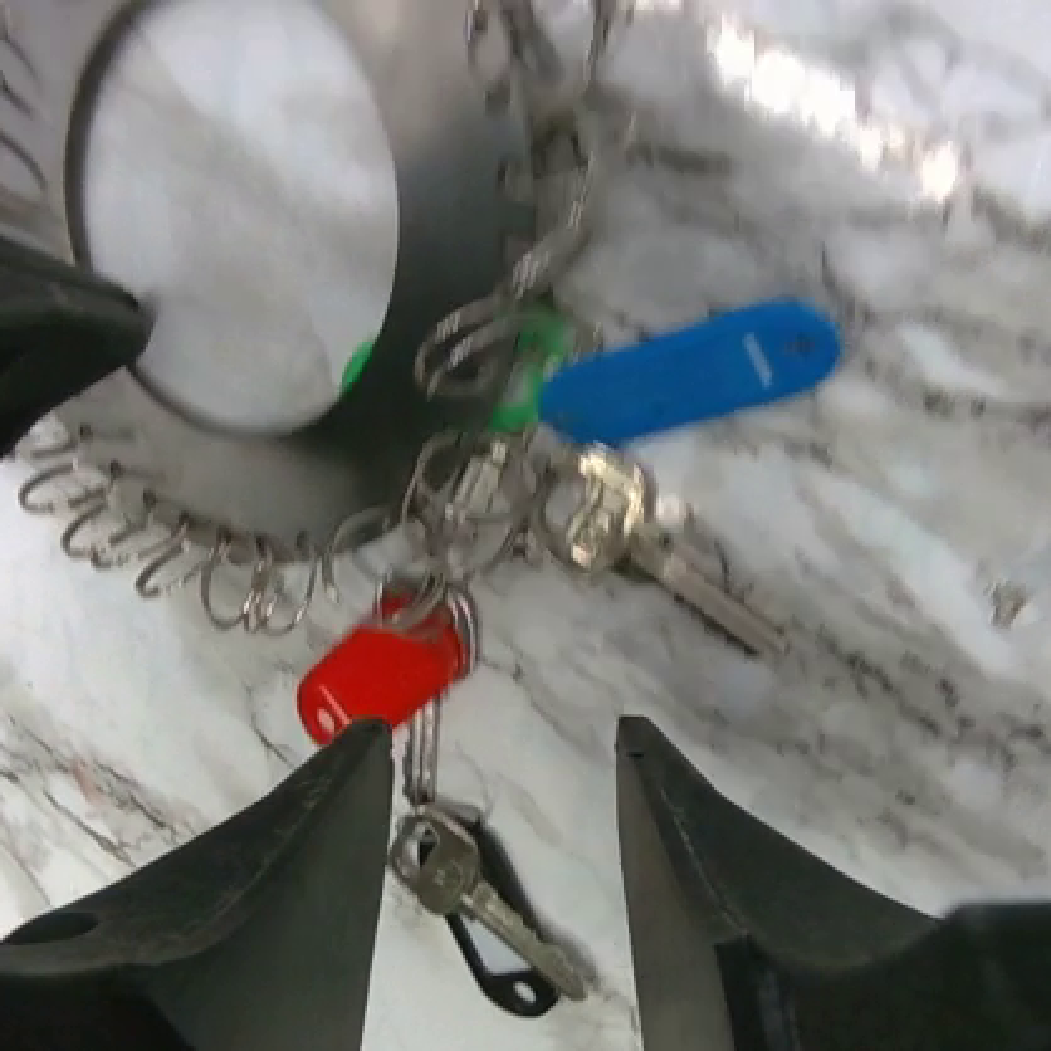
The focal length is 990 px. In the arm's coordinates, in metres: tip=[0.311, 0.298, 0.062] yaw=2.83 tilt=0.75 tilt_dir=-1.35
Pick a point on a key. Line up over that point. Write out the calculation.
Key: pixel (614, 529)
Where the gripper would land: (607, 661)
Offset right in the picture ≈ 0.002 m
Offset up in the picture ≈ 0.026 m
Picture right, in the arm's axes = (cos(yaw), sin(yaw)) = (cos(2.83), sin(2.83)) = (-0.952, 0.307)
Picture up, in the arm's axes = (-sin(yaw), cos(yaw)) = (-0.307, -0.952)
Move = offset right × picture right + offset up × picture up = 0.002 × (-0.952, 0.307) + 0.026 × (-0.307, -0.952) = (-0.010, -0.024) m
New position = tip + move = (0.311, 0.298) + (-0.010, -0.024) = (0.301, 0.274) m
Distance to move = √((-0.010)² + (-0.024)²) = 0.026 m
Lined up already (within 0.02 m)? 0.026 ≥ 0.02, so no
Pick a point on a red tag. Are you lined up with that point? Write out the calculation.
Red tag: pixel (378, 672)
Where the gripper would land: (607, 661)
Offset right in the picture ≈ -0.047 m
Offset up in the picture ≈ -0.006 m
Picture right, in the arm's axes = (cos(yaw), sin(yaw)) = (cos(2.83), sin(2.83)) = (-0.952, 0.307)
Picture up, in the arm's axes = (-sin(yaw), cos(yaw)) = (-0.307, -0.952)
Move = offset right × picture right + offset up × picture up = -0.047 × (-0.952, 0.307) + (-0.006) × (-0.307, -0.952) = (0.047, -0.009) m
New position = tip + move = (0.311, 0.298) + (0.047, -0.009) = (0.358, 0.289) m
Distance to move = √(0.047² + (-0.009)²) = 0.048 m
Lined up (within 0.02 m)? 0.048 ≥ 0.02, so no
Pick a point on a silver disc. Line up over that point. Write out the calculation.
Silver disc: pixel (199, 194)
Where the gripper would land: (607, 661)
Offset right in the picture ≈ -0.087 m
Offset up in the picture ≈ 0.090 m
Picture right, in the arm's axes = (cos(yaw), sin(yaw)) = (cos(2.83), sin(2.83)) = (-0.952, 0.307)
Picture up, in the arm's axes = (-sin(yaw), cos(yaw)) = (-0.307, -0.952)
Move = offset right × picture right + offset up × picture up = -0.087 × (-0.952, 0.307) + 0.090 × (-0.307, -0.952) = (0.055, -0.112) m
New position = tip + move = (0.311, 0.298) + (0.055, -0.112) = (0.366, 0.186) m
Distance to move = √(0.055² + (-0.112)²) = 0.125 m
Lined up already (within 0.02 m)? 0.125 ≥ 0.02, so no
